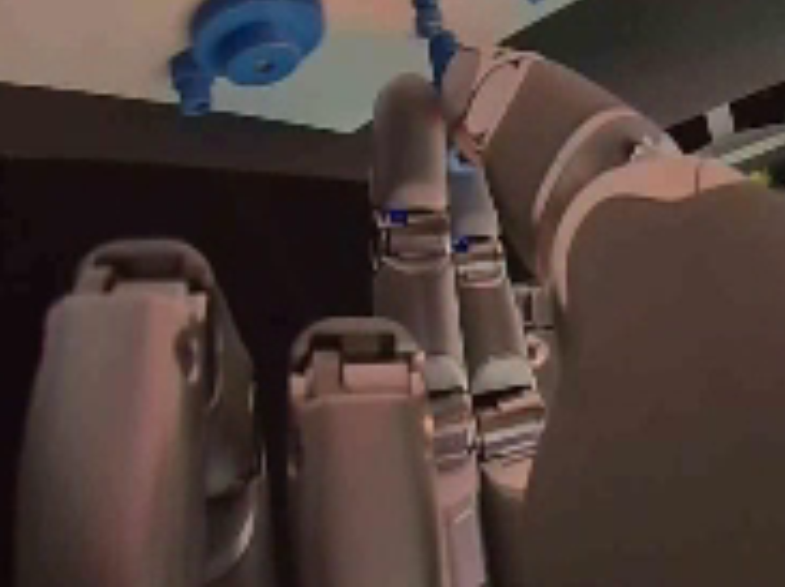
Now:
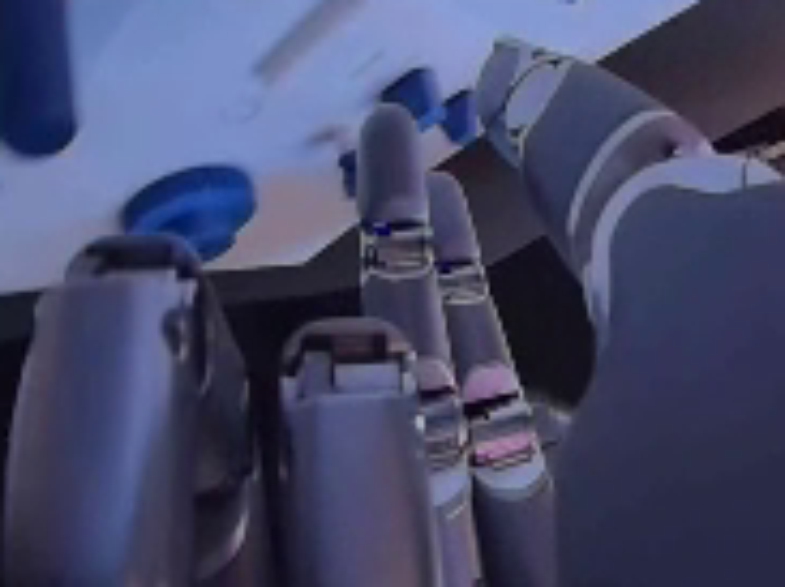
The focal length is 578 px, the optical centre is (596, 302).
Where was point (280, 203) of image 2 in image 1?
[346, 40]
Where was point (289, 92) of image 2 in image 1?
out of view
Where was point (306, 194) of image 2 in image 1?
[371, 38]
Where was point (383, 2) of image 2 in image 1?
out of view
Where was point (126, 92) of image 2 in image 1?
out of view
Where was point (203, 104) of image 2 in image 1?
out of view
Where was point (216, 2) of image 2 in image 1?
out of view
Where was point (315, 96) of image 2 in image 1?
out of view
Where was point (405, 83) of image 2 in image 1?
out of view
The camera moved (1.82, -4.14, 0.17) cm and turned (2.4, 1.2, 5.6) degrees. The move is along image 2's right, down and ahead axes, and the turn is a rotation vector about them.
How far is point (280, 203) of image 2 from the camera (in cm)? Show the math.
Same point in image 1: (346, 40)
Lens distortion: too large to triangulate
Depth ≈ 28.2 cm
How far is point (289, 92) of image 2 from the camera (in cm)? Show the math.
Same point in image 1: out of view, so can't triangulate
Depth ≈ 19.5 cm
